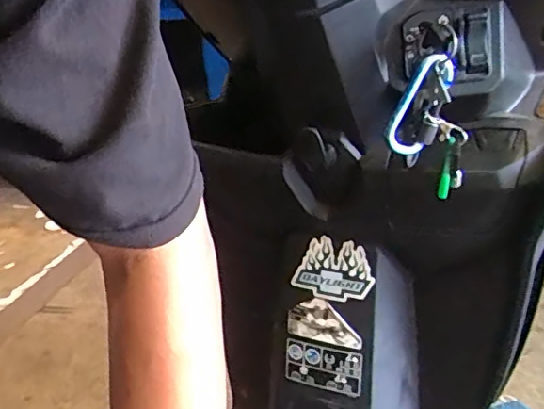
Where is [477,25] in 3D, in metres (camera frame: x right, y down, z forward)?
(0.164, -0.142, 0.420)

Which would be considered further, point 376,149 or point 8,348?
point 8,348

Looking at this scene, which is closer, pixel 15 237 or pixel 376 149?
pixel 376 149

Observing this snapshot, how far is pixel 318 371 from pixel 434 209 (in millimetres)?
217

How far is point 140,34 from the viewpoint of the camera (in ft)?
0.75

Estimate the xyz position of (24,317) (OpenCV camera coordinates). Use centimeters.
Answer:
(-71.4, 32.5, 152.6)

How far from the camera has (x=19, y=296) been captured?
1615mm

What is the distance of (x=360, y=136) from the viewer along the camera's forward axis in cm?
45.3

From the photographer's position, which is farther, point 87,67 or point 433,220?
point 433,220

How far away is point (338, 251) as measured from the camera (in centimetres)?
52.0

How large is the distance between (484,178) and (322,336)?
0.751 ft

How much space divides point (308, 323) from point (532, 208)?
0.809 feet

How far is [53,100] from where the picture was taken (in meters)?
0.22

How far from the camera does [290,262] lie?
0.55m

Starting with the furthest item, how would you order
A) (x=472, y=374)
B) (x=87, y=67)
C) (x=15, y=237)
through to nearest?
(x=15, y=237)
(x=472, y=374)
(x=87, y=67)

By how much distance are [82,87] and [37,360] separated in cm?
132.8

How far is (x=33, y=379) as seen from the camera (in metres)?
1.30

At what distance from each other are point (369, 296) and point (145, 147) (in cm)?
33.3

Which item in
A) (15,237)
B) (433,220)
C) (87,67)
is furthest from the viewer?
(15,237)

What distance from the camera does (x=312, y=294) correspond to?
1.778ft

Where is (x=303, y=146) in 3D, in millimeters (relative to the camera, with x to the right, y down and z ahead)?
(26, -49, 443)

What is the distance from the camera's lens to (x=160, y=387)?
280 mm

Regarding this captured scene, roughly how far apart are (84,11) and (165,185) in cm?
8.9
